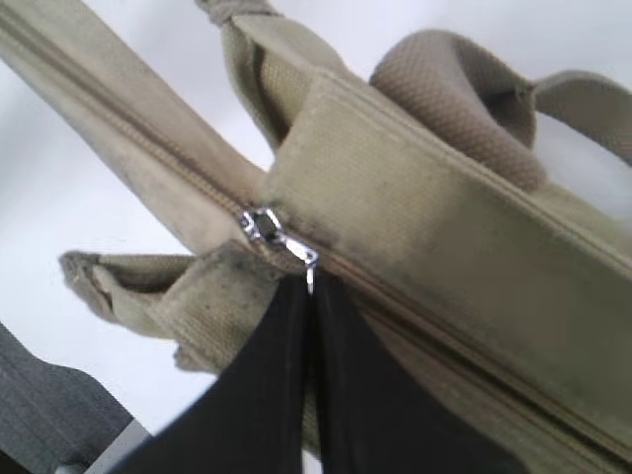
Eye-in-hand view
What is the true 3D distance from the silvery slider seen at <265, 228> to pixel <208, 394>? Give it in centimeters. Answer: Roughly 5.0 centimeters in a straight line.
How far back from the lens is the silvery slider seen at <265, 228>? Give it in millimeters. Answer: Roughly 118 millimeters from the viewpoint.
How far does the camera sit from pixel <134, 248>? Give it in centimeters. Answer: Close to 35.2 centimeters.
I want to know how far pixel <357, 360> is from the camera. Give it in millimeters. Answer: Around 82 millimeters.
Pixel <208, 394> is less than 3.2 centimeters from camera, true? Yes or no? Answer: No
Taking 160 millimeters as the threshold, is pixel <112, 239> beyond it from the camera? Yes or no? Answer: Yes
